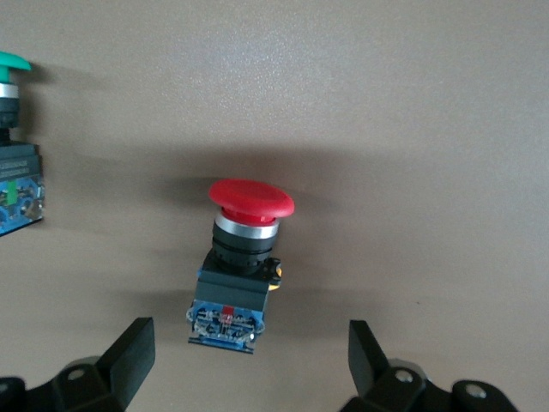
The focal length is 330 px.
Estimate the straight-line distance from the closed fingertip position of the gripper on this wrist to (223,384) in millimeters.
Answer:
61

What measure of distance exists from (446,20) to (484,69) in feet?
0.096

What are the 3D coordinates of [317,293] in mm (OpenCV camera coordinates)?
(23, 48, 184)

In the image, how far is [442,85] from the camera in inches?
6.15

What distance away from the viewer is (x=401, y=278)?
0.181 meters

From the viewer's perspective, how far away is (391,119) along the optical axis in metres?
0.160

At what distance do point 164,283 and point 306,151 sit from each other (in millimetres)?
104

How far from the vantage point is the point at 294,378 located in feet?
0.647

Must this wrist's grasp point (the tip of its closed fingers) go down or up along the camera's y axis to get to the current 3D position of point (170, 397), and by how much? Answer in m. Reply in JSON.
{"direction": "down", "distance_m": 0.056}

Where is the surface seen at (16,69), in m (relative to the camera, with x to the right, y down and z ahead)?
(-0.121, -0.064, 0.153)

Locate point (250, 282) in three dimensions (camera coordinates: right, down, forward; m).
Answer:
(-0.012, 0.034, 0.152)

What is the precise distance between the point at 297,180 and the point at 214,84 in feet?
0.198

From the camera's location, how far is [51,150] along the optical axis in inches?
6.38

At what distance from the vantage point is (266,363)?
195 mm

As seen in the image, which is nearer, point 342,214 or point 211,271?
point 211,271

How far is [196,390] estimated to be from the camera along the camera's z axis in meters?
0.199

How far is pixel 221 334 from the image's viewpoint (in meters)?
0.157

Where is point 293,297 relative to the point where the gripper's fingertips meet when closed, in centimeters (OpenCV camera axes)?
(2.0, -1.0, 2.0)

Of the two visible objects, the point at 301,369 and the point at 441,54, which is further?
the point at 301,369

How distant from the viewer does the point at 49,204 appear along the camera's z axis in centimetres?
16.9

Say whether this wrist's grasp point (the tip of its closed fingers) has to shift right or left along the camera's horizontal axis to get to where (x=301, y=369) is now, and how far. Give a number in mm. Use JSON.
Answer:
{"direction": "right", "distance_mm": 26}

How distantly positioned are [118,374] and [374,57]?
168 mm

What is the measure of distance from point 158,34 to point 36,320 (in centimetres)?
16.8

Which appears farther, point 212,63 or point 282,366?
point 282,366

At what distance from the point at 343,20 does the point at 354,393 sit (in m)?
0.205
